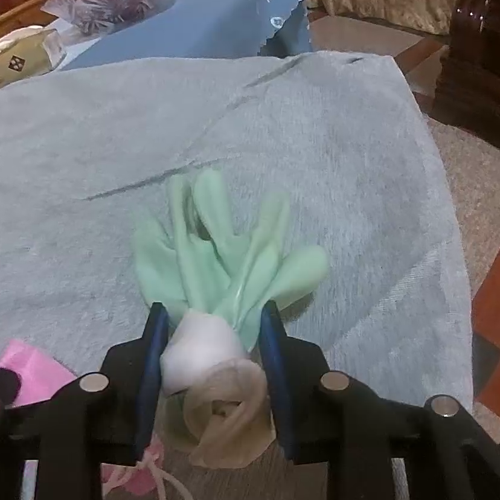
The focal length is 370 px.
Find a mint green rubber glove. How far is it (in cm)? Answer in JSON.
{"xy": [207, 267], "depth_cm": 13.5}
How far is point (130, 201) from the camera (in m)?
0.239
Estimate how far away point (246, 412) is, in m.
0.091
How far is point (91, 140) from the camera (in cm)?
31.0
